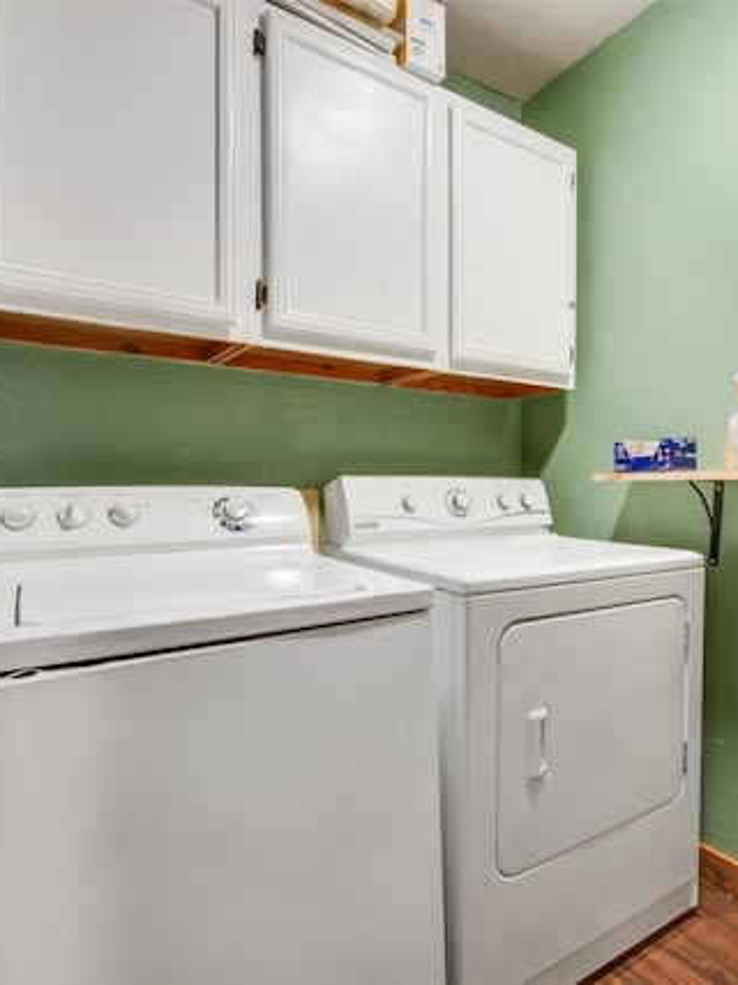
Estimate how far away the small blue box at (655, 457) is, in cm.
166.5
